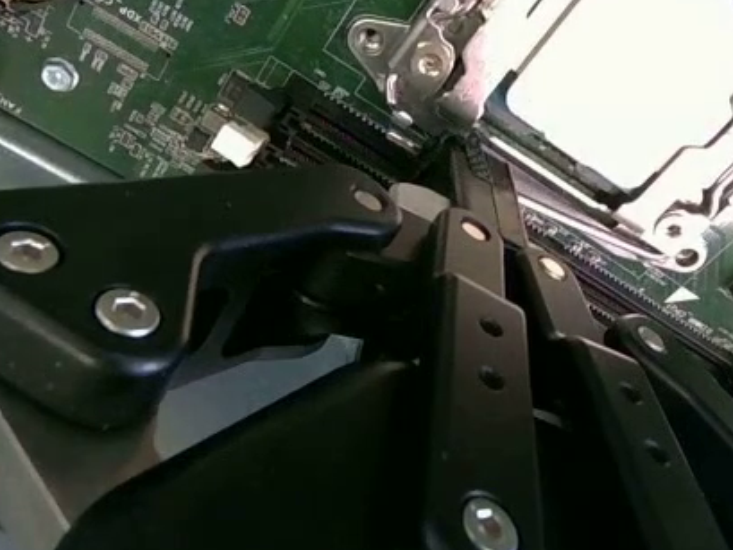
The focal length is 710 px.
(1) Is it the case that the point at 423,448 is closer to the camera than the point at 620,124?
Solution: Yes.
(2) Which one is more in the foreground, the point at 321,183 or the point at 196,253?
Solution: The point at 196,253.
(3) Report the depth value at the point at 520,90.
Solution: About 5.7 inches.
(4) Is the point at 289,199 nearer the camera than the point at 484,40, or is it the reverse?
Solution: The point at 289,199.
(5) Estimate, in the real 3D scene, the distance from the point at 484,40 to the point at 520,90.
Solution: About 0.5 inches.
